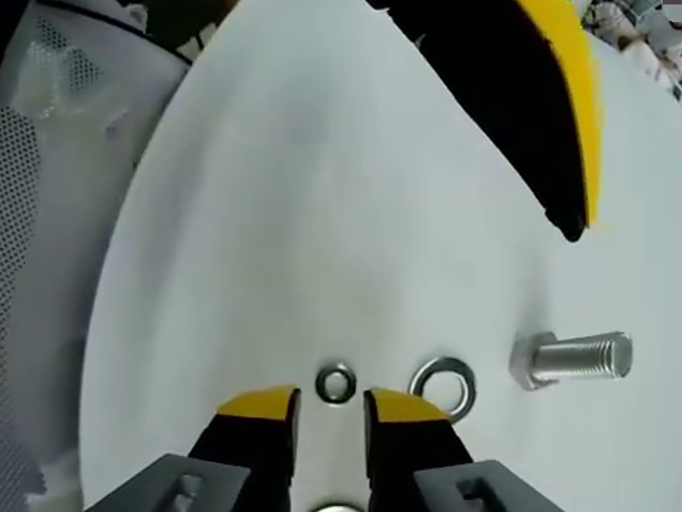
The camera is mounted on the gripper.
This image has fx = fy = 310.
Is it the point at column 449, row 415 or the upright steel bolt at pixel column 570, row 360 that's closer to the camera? The nearer one is the upright steel bolt at pixel column 570, row 360.
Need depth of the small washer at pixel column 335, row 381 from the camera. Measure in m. Estimated at 0.134 metres.
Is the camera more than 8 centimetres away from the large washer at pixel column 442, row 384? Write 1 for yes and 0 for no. 1
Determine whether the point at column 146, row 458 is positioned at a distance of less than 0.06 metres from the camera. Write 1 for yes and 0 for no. 0
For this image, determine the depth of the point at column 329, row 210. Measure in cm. It's 16.0 centimetres away.
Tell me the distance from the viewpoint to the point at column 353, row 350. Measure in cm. Around 13.9 centimetres.
